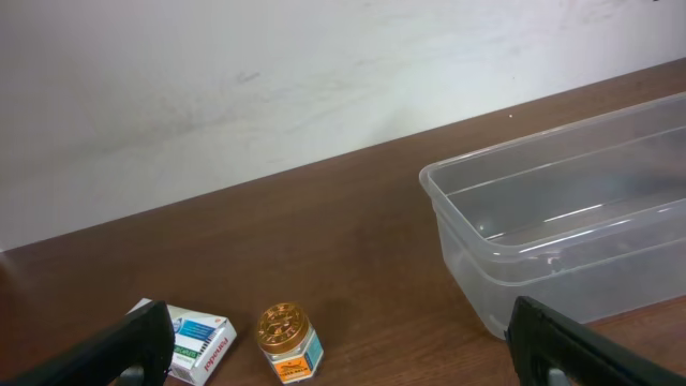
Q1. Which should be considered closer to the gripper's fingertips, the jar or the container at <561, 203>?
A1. The jar.

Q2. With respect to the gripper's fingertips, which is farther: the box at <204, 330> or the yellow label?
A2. The box.

